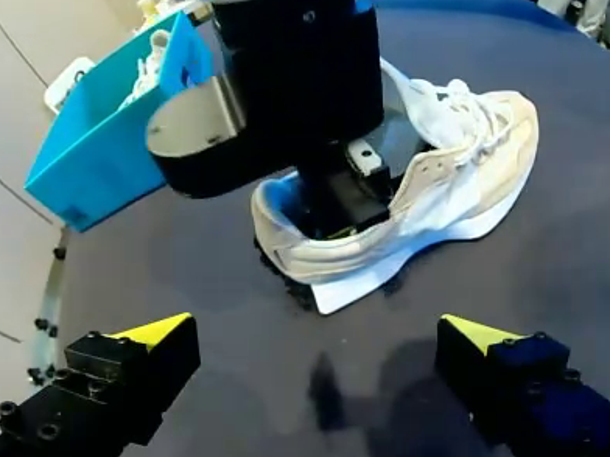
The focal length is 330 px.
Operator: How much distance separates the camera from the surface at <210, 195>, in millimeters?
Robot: Approx. 145 mm.
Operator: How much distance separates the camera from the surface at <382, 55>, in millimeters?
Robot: Approx. 440 mm.
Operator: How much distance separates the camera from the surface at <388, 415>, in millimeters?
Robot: Approx. 223 mm.
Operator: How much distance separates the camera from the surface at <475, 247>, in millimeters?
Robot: Approx. 263 mm.
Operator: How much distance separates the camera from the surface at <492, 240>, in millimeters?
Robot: Approx. 259 mm.
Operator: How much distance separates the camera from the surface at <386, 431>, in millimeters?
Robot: Approx. 216 mm.
